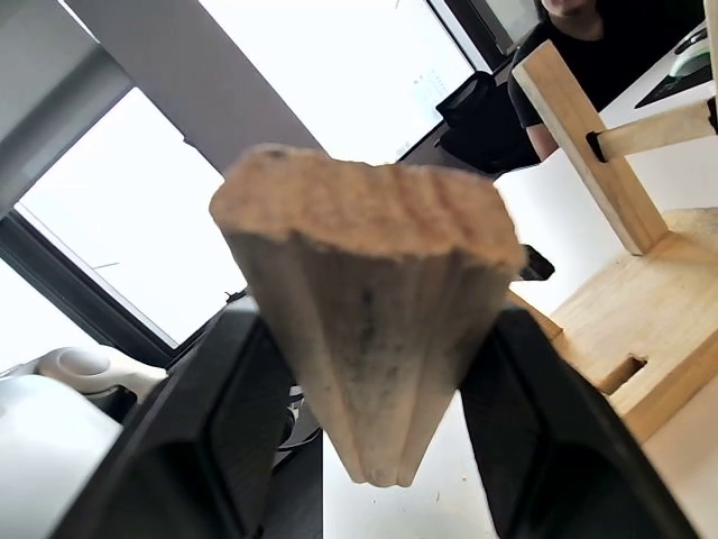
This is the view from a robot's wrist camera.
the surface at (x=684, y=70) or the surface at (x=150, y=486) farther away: The surface at (x=684, y=70).
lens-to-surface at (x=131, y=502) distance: 1.8 inches.
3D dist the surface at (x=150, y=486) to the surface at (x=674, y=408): 11.4 inches.
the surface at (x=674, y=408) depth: 8.6 inches.
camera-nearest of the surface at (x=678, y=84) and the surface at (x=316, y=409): The surface at (x=316, y=409).
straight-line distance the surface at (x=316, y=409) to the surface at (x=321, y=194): 2.4 inches.
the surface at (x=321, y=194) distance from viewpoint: 2.3 inches.
